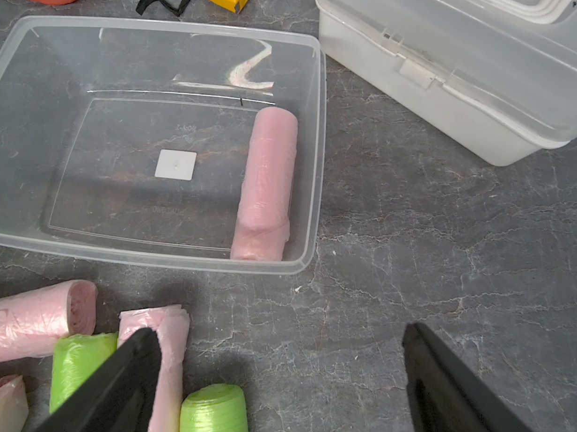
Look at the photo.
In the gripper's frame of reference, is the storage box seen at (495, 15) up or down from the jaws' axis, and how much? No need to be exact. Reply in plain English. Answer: The gripper's vertical error to the storage box seen at (495, 15), expressed in its own frame, is 8 centimeters up.
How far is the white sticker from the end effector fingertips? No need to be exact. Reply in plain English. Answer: Straight-line range from the fingertips to the white sticker: 28 centimeters.
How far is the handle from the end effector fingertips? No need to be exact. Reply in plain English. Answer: Straight-line range from the fingertips to the handle: 30 centimeters.
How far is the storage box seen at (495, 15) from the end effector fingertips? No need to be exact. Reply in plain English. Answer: Straight-line range from the fingertips to the storage box seen at (495, 15): 28 centimeters.
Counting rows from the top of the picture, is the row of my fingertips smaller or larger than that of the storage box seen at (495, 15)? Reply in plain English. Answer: The row number is larger for the fingertips.
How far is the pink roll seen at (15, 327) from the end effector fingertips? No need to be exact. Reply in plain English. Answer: Straight-line range from the fingertips to the pink roll seen at (15, 327): 27 centimeters.
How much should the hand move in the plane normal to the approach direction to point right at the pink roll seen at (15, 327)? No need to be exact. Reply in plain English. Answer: In the gripper frame, pointing the fingers straight at the pink roll seen at (15, 327) calls for a shift of 21 centimeters left and 13 centimeters down.
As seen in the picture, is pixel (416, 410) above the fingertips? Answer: No.
